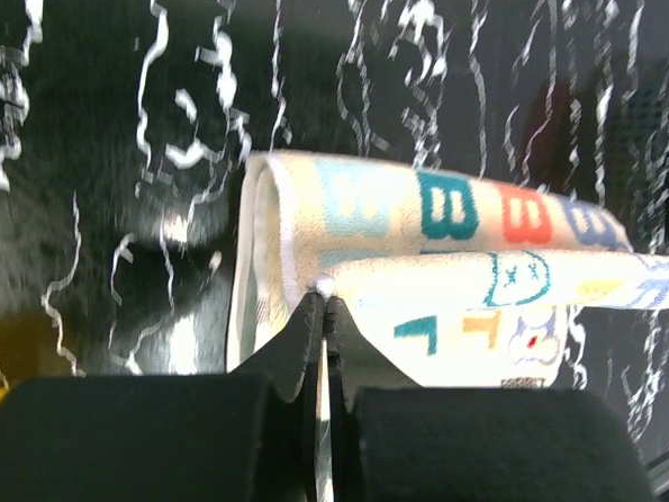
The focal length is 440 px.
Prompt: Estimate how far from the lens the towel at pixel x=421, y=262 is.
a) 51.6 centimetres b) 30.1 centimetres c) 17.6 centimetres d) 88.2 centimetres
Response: c) 17.6 centimetres

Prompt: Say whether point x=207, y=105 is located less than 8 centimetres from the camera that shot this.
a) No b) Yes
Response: a) No

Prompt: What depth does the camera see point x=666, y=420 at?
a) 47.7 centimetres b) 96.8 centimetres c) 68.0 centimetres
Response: a) 47.7 centimetres

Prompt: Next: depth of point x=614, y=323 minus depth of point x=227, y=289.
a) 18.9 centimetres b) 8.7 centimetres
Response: a) 18.9 centimetres

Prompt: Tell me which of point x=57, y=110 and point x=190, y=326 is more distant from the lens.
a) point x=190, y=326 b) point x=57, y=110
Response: a) point x=190, y=326

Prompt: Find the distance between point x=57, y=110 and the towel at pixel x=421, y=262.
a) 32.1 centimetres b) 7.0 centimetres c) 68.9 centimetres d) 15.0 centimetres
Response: d) 15.0 centimetres

